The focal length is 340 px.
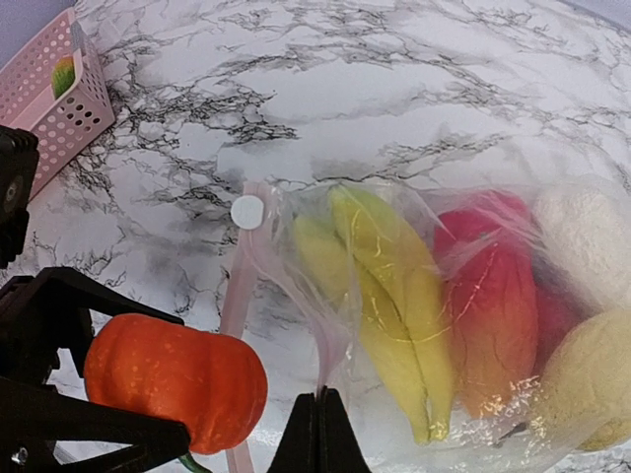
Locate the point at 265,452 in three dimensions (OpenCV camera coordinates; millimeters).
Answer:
(-34, 177, 235)

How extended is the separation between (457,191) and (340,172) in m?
0.101

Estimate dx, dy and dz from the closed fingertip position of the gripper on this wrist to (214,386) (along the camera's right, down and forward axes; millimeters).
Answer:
(-36, 4, 18)

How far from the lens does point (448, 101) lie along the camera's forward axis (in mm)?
288

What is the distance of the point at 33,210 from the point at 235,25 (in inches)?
13.52

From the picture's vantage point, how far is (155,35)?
0.372m

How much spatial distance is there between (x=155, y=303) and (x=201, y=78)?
240mm

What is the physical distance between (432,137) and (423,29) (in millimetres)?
145

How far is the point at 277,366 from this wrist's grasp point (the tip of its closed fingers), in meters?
0.169

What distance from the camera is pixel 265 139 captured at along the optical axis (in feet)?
0.993

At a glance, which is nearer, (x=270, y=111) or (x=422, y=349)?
(x=422, y=349)

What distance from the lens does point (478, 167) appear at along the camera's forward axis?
26.9 centimetres

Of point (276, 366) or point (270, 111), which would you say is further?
point (270, 111)

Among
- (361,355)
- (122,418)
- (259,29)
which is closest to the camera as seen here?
(122,418)

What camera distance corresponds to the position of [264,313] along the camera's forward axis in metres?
0.264

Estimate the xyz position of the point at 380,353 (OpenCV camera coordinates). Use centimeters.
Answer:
(5.0, 8.3, 22.3)

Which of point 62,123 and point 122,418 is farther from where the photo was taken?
point 62,123

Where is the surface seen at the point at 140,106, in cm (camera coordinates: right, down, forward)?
(-19.3, -14.6, 34.0)

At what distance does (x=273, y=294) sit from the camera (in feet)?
0.878

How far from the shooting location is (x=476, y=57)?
29.6 centimetres

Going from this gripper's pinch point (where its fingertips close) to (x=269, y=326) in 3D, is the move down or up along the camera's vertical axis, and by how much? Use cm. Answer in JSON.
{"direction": "down", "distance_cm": 2.2}

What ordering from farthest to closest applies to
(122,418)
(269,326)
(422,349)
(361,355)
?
(269,326), (361,355), (422,349), (122,418)

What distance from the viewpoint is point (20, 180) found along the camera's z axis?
0.277 ft

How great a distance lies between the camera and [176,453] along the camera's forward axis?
0.326ft

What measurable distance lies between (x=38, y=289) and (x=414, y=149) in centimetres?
28.8

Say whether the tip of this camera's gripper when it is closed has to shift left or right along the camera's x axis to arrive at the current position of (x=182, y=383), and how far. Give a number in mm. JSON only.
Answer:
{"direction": "left", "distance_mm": 46}

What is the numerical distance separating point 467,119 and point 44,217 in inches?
18.79
